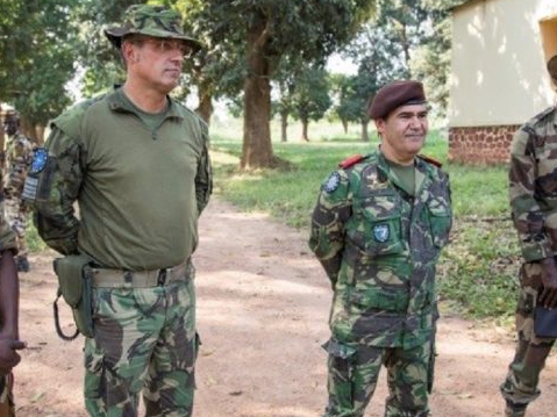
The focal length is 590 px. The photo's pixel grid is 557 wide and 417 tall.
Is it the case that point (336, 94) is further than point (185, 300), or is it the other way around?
point (336, 94)

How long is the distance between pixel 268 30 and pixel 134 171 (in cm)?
1426

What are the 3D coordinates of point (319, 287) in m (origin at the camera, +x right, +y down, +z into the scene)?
(0.45, 0.88, 6.64)

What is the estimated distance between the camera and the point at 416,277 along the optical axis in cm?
277

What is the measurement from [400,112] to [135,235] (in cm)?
131

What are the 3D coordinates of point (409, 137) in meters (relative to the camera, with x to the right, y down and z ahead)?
(0.59, -0.32, 2.72)

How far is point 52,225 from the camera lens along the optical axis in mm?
2531

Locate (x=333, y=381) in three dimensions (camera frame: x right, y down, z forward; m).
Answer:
(0.26, 0.83, 2.87)

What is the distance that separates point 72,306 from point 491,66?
15.6 m

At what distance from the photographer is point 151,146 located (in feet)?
8.31

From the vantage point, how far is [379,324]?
9.14 ft

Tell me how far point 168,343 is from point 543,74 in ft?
45.4

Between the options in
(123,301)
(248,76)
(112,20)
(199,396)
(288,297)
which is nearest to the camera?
(123,301)

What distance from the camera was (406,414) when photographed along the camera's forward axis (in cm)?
294

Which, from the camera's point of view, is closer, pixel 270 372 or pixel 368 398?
pixel 368 398

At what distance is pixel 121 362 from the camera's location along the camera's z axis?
2467 millimetres

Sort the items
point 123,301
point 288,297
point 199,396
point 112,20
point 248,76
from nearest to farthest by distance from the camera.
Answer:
point 123,301 < point 199,396 < point 288,297 < point 248,76 < point 112,20

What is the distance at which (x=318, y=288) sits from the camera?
21.6 ft

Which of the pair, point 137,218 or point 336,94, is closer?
point 137,218

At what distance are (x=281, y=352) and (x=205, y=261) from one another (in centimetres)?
316

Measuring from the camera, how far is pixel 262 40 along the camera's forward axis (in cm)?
1659

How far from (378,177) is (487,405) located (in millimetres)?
2050

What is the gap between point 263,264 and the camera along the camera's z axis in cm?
768
